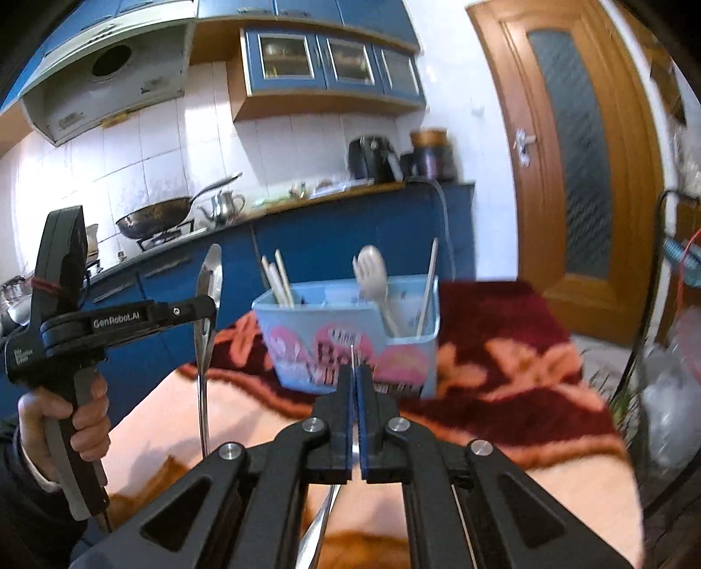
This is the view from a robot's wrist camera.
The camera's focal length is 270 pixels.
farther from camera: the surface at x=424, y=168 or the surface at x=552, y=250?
surface at x=424, y=168
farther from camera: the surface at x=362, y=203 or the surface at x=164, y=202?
surface at x=362, y=203
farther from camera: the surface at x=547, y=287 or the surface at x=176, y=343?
surface at x=547, y=287
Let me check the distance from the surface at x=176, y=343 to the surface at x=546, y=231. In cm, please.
160.4
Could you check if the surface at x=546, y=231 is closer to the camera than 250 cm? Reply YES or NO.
YES
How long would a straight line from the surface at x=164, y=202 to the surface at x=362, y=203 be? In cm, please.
72.0
